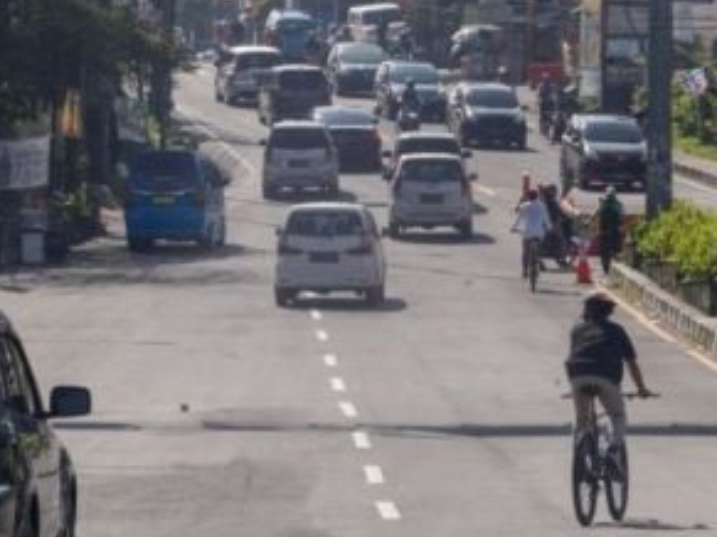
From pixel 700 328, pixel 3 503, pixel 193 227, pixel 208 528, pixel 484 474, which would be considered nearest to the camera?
pixel 3 503

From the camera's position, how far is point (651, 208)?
5220cm

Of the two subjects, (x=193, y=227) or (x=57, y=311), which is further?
(x=193, y=227)

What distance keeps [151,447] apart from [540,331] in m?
17.4

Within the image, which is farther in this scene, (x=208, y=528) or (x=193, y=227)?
(x=193, y=227)

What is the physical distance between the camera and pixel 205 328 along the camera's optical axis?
4493cm

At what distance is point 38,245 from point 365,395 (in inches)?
1060

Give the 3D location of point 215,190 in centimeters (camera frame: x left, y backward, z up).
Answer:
(311, -6405, 169)

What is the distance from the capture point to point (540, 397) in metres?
34.6

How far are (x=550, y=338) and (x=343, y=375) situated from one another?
23.2 feet

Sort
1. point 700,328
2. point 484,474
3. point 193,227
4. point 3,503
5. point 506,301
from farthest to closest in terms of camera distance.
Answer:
point 193,227 > point 506,301 > point 700,328 > point 484,474 > point 3,503

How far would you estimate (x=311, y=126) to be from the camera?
2965 inches

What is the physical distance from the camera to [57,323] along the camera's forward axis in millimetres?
45634

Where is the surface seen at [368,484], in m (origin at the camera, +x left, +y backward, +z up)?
(-0.08, -24.57, -1.79)

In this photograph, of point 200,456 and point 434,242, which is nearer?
point 200,456

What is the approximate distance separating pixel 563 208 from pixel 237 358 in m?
20.2

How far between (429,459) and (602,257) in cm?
2887

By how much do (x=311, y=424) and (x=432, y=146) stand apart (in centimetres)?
3912

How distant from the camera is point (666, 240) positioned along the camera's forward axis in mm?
49365

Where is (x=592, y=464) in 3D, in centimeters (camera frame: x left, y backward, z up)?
(-167, -2107, -139)

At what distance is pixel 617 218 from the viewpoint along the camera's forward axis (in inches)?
2156

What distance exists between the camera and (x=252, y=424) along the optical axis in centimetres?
3086

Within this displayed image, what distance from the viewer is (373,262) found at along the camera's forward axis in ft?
161
